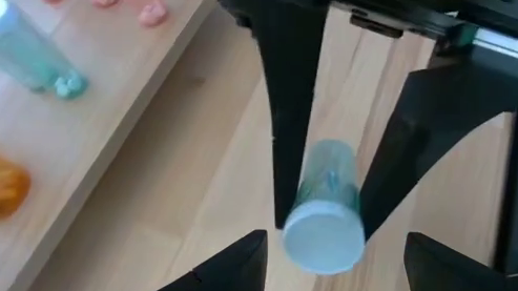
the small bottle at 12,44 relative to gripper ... left: 0.177 m, then up: 0.065 m, then forward: 0.109 m
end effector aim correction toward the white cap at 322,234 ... left: 0.005 m, then up: 0.002 m
